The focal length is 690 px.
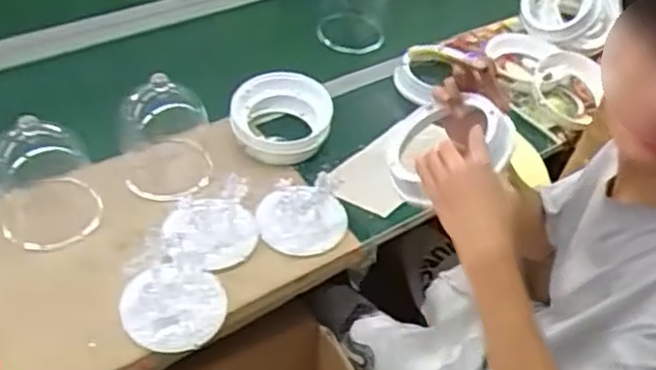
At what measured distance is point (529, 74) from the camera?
127.1 cm

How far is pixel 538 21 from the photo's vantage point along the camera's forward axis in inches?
54.07

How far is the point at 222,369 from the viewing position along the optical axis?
129.4cm

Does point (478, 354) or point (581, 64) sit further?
point (581, 64)

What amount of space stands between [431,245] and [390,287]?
0.343 ft

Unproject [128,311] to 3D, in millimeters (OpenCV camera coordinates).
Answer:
(-257, 162, 892)

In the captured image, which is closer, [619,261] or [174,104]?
[619,261]

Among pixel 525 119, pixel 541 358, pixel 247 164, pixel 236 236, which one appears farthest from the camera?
pixel 525 119

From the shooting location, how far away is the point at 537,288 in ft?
3.48

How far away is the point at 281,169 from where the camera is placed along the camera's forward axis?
114.4 cm

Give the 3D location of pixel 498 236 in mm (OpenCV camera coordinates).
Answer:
(168, 51, 685)

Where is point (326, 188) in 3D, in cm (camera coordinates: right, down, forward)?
(-0.2, 0.5, 95.4)

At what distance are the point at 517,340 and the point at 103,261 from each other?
584 millimetres

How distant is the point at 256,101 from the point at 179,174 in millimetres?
191

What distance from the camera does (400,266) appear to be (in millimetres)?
1234

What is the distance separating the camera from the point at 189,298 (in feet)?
3.03

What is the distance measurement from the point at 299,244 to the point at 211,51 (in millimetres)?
560

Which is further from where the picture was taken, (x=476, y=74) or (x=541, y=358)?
(x=476, y=74)

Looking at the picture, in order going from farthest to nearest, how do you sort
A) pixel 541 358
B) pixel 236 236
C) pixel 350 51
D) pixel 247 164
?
pixel 350 51, pixel 247 164, pixel 236 236, pixel 541 358

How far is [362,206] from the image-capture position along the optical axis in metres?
1.09

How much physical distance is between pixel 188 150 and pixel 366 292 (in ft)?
1.30

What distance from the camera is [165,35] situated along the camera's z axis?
139.3 cm

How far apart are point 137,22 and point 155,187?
44.9 cm
